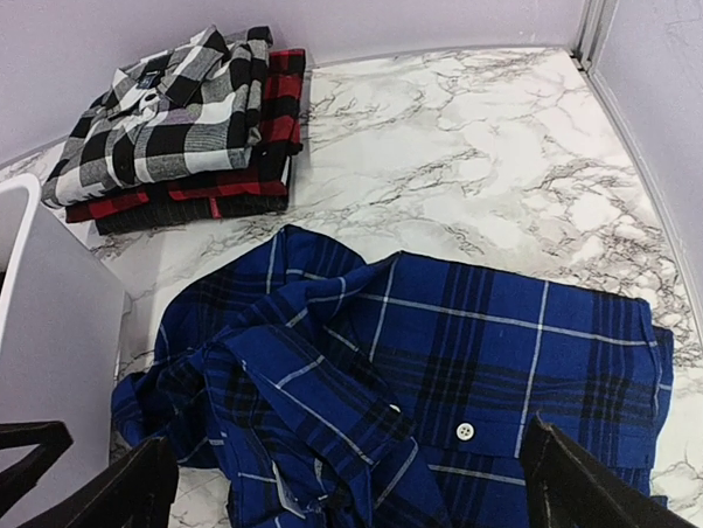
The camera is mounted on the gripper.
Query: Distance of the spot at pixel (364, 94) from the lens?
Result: About 44.2 centimeters.
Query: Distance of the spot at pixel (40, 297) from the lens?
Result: About 21.8 centimeters.
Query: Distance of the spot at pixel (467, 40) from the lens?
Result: About 46.6 centimeters.
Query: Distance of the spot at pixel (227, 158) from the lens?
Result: About 30.7 centimeters.
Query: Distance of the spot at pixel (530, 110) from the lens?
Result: About 40.0 centimeters.
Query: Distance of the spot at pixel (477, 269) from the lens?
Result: About 30.5 centimeters.
